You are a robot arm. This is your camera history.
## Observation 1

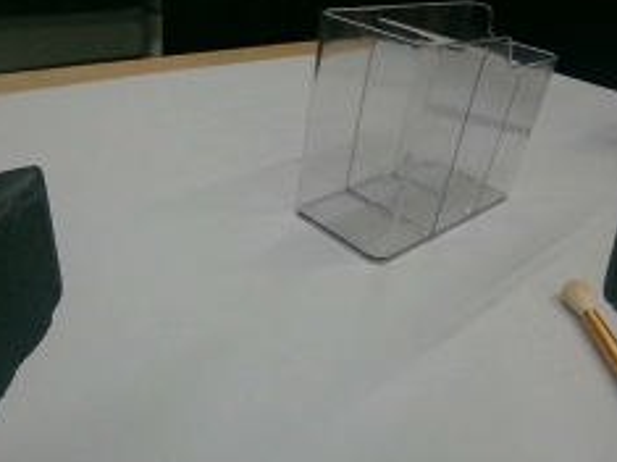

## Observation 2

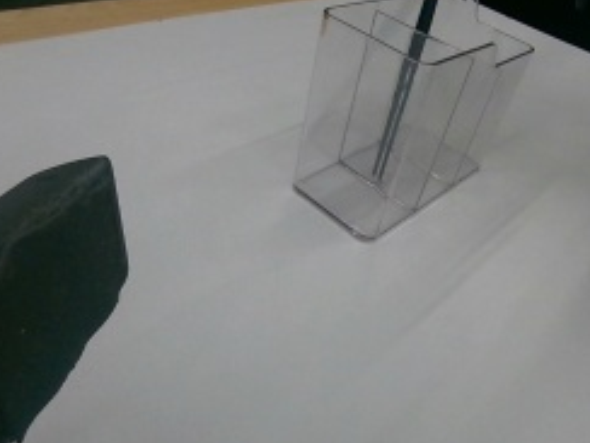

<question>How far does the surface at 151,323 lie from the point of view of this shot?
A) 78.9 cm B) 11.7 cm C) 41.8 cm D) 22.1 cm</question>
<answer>D</answer>
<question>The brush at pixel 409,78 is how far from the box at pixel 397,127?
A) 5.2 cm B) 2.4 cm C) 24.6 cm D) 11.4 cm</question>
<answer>B</answer>
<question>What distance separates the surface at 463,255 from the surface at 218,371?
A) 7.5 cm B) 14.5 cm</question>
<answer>B</answer>
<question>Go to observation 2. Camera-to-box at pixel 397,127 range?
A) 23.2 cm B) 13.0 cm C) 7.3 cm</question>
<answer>A</answer>
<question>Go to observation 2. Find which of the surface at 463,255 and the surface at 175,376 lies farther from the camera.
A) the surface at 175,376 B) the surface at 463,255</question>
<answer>B</answer>
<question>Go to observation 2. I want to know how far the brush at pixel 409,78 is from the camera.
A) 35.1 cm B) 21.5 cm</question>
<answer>B</answer>
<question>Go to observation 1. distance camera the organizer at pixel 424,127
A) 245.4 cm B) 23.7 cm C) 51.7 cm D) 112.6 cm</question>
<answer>B</answer>
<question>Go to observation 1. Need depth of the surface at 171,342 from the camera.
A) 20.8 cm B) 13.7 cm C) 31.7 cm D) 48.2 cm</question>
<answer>A</answer>
